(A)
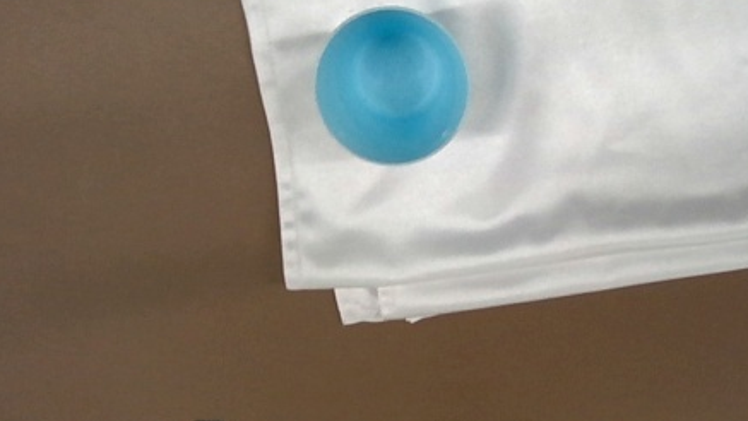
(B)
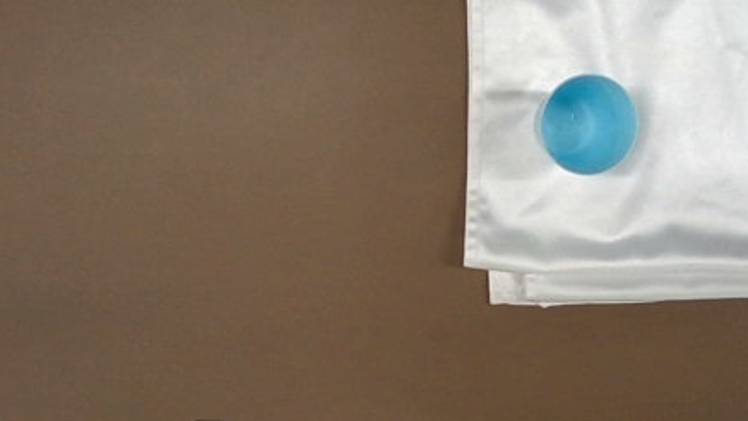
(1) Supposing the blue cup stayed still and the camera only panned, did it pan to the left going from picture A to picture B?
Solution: yes
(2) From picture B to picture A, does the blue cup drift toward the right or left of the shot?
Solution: left
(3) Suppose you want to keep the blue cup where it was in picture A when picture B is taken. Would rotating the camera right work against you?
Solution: no
